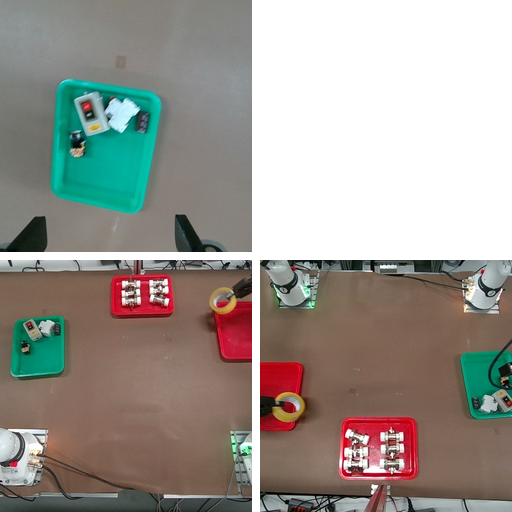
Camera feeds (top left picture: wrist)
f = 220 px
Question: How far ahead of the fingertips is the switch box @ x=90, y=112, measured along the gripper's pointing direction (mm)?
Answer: 364 mm.

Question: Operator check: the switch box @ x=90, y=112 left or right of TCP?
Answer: Left.

